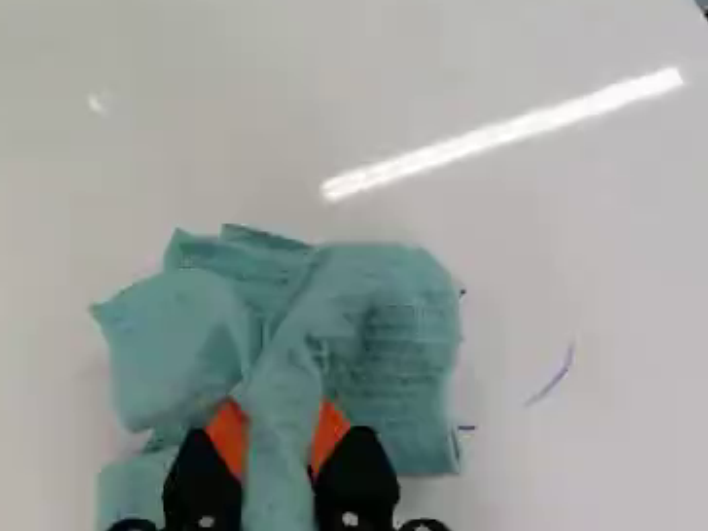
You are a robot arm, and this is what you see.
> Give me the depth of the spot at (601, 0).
about 32.8 cm
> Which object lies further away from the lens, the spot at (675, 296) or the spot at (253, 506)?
the spot at (675, 296)
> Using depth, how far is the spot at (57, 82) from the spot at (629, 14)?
about 33.9 cm
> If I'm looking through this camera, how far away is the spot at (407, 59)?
about 29.8 cm
